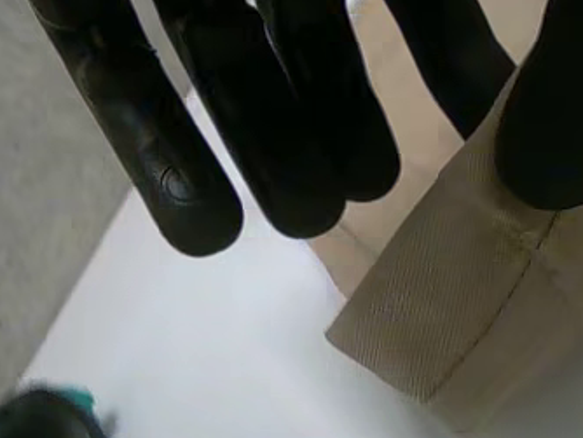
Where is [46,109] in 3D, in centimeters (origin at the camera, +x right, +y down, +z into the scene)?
(-18.5, -8.3, 55.4)

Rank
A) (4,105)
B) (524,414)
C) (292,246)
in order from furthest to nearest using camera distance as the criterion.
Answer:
(4,105), (292,246), (524,414)

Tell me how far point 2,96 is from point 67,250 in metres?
0.12

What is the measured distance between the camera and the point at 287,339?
9.77 inches

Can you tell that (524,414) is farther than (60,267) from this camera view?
No

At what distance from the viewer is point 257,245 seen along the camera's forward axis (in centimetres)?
31.1

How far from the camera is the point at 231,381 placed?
26.5cm

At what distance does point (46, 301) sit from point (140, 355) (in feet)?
0.74

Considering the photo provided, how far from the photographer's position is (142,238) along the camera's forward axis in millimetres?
476

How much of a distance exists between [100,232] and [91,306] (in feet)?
0.32

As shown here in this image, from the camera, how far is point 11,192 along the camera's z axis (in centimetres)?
54.3

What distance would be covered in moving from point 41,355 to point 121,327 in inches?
6.42

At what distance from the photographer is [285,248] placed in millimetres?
287

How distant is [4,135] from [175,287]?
9.76 inches

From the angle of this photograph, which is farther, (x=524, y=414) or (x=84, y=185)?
(x=84, y=185)

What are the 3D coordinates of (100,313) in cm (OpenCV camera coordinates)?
(-12.2, 6.2, 46.3)

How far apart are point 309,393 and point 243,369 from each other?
4.9cm

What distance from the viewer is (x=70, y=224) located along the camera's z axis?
0.56 metres

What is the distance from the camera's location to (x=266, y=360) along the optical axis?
252mm

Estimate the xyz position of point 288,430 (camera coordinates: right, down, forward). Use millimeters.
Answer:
(-1, 68, 219)

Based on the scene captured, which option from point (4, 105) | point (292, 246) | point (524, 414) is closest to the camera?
point (524, 414)

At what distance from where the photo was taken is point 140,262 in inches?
17.50
